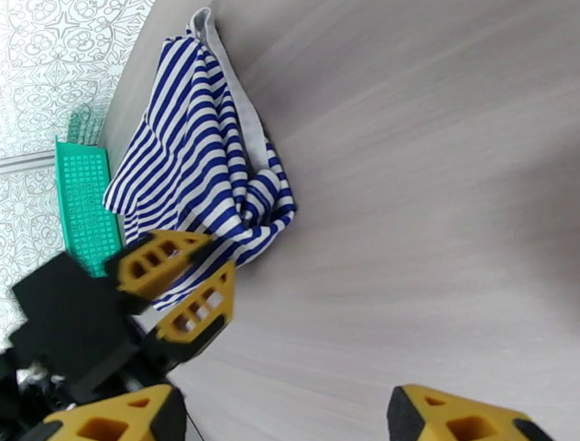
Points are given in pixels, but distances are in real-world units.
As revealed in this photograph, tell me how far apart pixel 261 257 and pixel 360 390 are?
0.340 ft

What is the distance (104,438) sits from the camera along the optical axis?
0.067 metres

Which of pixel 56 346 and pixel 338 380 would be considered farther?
pixel 338 380

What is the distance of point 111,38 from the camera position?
408mm

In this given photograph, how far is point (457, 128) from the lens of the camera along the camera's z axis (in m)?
0.117

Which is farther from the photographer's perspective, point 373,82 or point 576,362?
point 373,82

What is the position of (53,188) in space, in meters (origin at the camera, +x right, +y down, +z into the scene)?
(-0.565, -0.079, 0.724)

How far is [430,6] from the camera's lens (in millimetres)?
112

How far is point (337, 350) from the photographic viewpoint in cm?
18.8

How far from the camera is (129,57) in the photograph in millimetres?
434

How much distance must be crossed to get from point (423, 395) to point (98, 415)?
79 mm

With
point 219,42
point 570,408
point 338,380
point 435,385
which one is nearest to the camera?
point 570,408

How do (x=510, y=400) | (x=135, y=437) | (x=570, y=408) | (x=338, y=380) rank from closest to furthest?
1. (x=135, y=437)
2. (x=570, y=408)
3. (x=510, y=400)
4. (x=338, y=380)

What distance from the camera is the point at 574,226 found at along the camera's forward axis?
87 mm

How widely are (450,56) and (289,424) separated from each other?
0.259 m

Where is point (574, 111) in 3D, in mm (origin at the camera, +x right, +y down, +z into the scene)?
(87, -34, 80)

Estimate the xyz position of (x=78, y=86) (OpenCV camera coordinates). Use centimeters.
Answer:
(-35.5, -22.6, 49.7)

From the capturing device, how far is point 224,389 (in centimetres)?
33.5

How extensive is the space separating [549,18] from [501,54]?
2.4 cm

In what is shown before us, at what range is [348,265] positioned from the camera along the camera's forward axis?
172 millimetres

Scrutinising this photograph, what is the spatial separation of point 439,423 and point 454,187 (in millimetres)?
85

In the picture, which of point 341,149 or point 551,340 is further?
point 341,149

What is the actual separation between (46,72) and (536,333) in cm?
61.8
